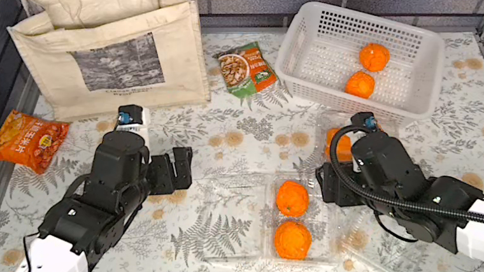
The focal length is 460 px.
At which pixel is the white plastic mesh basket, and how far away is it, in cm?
(408, 88), 111.5 cm
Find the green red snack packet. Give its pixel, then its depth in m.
(250, 78), 1.126 m
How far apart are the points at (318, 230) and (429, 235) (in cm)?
35.7
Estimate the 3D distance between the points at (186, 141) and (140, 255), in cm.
25.7
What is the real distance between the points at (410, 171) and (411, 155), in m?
0.408
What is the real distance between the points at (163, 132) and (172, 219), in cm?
20.5
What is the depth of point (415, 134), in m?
1.038
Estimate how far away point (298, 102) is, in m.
1.089
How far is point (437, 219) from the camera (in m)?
0.555
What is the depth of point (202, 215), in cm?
91.6
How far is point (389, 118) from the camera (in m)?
0.998
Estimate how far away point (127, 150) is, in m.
0.602
